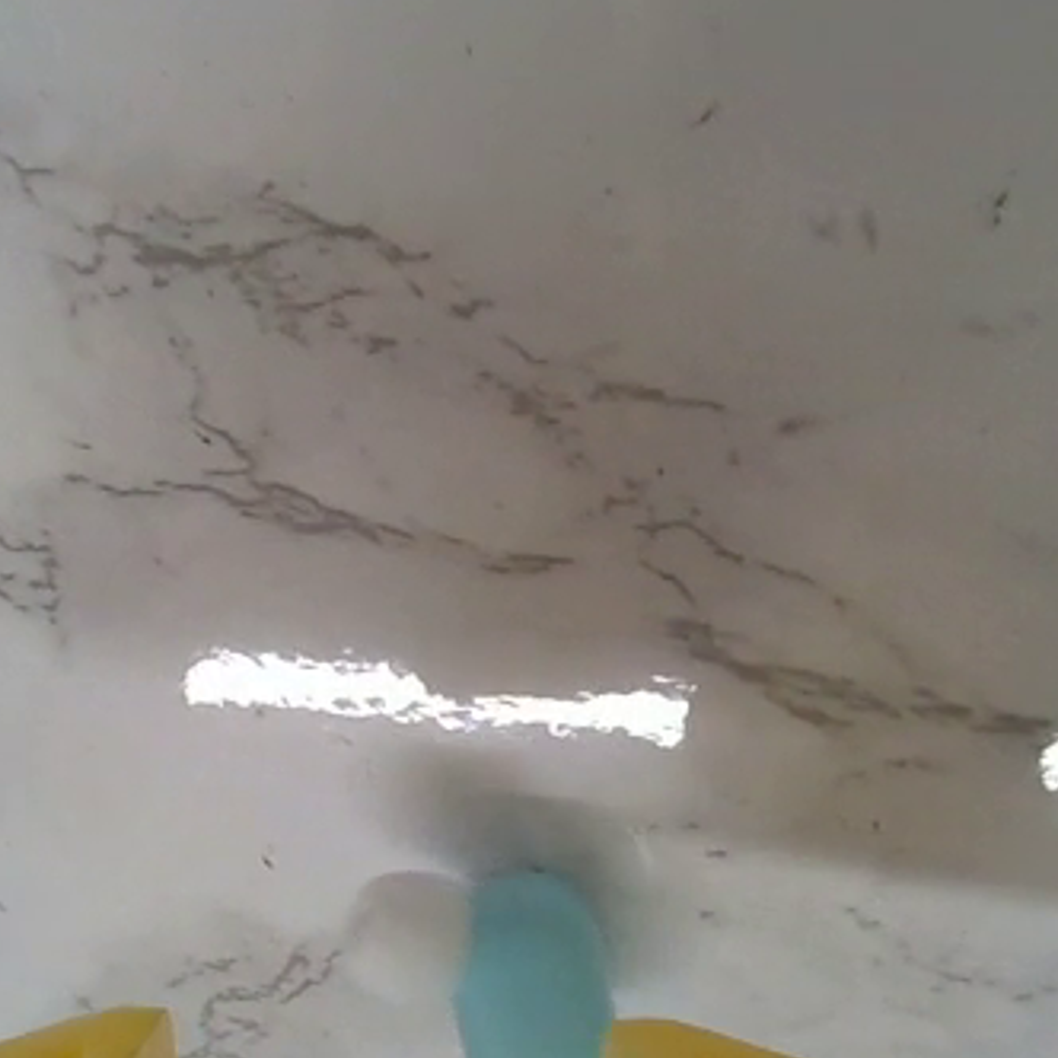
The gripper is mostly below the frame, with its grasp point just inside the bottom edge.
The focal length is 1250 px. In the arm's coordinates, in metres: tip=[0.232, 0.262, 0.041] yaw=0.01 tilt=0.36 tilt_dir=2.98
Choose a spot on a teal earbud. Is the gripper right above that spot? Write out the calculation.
Teal earbud: at (533, 995)
Spot straight below the gripper: (492, 867)
Gap right in the image ≈ 0.006 m
Gap up in the image ≈ -0.006 m
Image right, in the arm's axes = (cos(yaw), sin(yaw)) = (cos(0.01), sin(0.01)) = (1.000, 0.010)
Image up, in the arm's axes = (-sin(yaw), cos(yaw)) = (-0.010, 1.000)
Move = gap right * image right + gap up * image up = 0.006 * (1.000, 0.010) + (-0.006) * (-0.010, 1.000) = (0.006, -0.006) m
New position = tip + move = (0.232, 0.262) + (0.006, -0.006) = (0.238, 0.256) m
Length of the move = sqrt(0.006^2 + (-0.006)^2) = 0.008 m
Lined up (within 0.02 m)? 0.008 < 0.02, so yes
